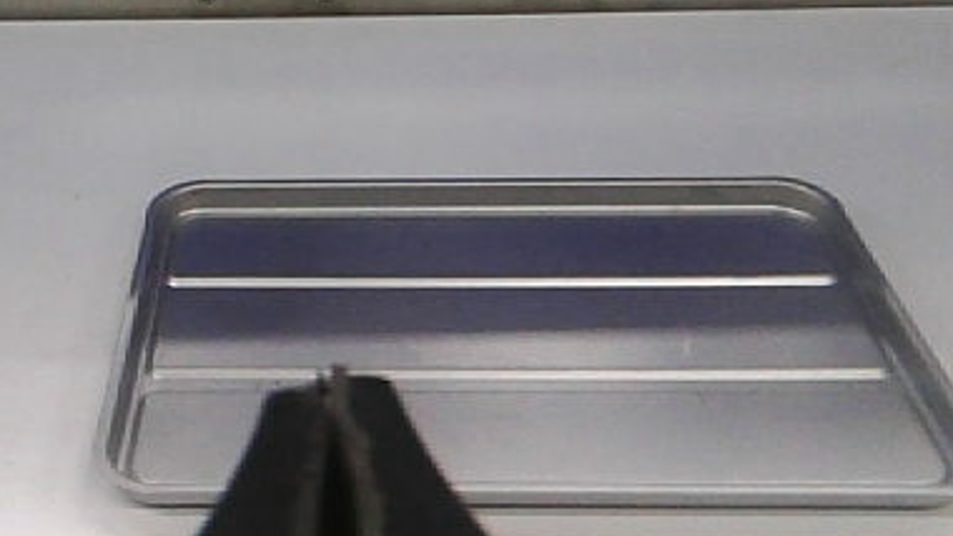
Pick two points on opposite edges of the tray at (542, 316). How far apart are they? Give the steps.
Physical span ≈ 23.3 cm
Edges: (124, 344), (926, 344)
Span in pixels = 926 - 124 = 802 px
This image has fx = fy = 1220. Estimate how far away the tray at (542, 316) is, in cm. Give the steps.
Depth = focal length * physical span / span in pixels = 1220 * 23.3 / 802 = 35.4 cm
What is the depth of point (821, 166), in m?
0.444
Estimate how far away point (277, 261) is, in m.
0.405
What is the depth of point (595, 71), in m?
0.504
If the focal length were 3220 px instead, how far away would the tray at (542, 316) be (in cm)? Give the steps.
Depth = focal length * physical span / span in pixels = 3220 * 23.3 / 802 = 93.5 cm
